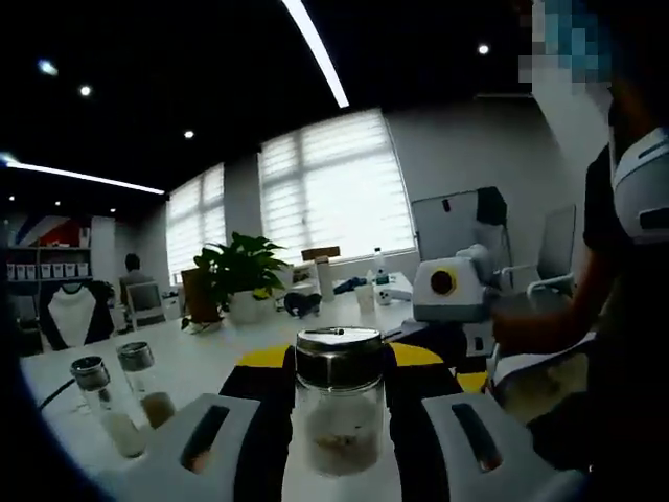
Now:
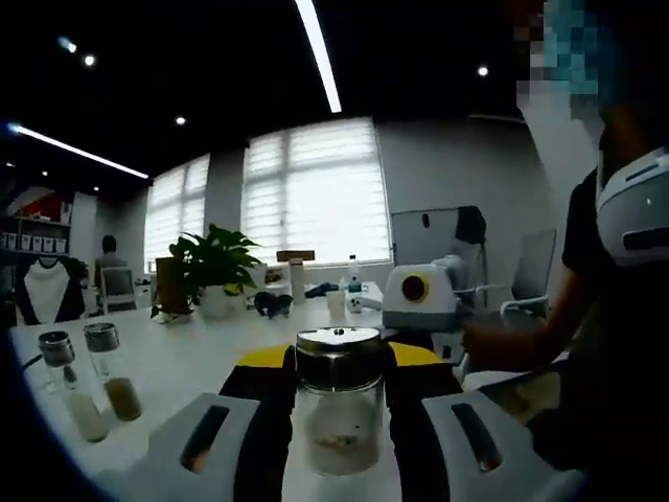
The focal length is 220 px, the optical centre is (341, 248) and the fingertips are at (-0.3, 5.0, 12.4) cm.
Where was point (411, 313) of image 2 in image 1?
[440, 305]
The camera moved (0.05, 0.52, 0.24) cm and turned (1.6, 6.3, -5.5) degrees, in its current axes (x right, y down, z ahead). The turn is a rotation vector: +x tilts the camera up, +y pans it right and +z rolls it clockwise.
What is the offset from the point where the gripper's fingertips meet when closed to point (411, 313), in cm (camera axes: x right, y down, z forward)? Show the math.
Match in image 1: (440, 305)
Lens distortion: small
With the camera's turn undone = (440, 305) rotated by (-1.6, -6.3, 5.5) degrees = (407, 317)
Disparity in x = 407 - 411 = -4 px, too small to triangulate
Depth by eye ~ 18.6 cm
Right of the camera ~ 6.3 cm
Down from the camera ~ 5.8 cm
Offset = (right, down, depth) - fingertips = (6.3, 5.8, 18.6) - (-0.3, 5.0, 12.4) = (6.6, 0.8, 6.2) cm
Between the fingers? no
